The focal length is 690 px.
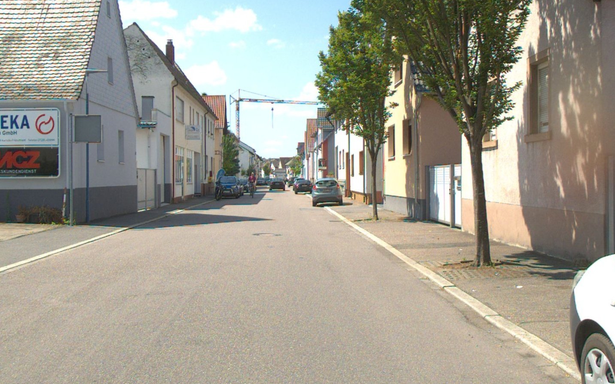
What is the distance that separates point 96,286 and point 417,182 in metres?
15.8

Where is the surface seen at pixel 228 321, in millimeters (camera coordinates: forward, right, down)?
(7409, -840, 1314)

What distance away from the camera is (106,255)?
1388 centimetres

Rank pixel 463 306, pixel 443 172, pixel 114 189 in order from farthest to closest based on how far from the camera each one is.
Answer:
pixel 114 189, pixel 443 172, pixel 463 306

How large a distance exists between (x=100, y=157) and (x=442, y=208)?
1247 centimetres

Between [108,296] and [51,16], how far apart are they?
1864 centimetres

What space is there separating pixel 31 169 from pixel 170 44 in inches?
1132

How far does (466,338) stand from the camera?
680 cm

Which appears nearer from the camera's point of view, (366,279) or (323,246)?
(366,279)

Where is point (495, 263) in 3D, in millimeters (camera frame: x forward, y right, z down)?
(11351, 3045, 1100)

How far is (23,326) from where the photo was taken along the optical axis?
7.27 m

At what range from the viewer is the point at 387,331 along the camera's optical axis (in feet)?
22.8

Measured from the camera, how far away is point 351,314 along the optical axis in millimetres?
7861

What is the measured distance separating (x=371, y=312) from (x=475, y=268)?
3.72 meters

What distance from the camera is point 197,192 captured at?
181ft

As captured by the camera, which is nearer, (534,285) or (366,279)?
(534,285)

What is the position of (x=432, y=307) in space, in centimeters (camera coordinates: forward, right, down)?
(839, 150, 131)

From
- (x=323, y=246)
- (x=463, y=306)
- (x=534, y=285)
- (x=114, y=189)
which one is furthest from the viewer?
(x=114, y=189)

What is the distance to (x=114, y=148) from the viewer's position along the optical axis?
26773 millimetres

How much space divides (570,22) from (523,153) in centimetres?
307

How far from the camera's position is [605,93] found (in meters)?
10.9

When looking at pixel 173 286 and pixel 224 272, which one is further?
pixel 224 272

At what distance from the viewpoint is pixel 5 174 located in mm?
22010
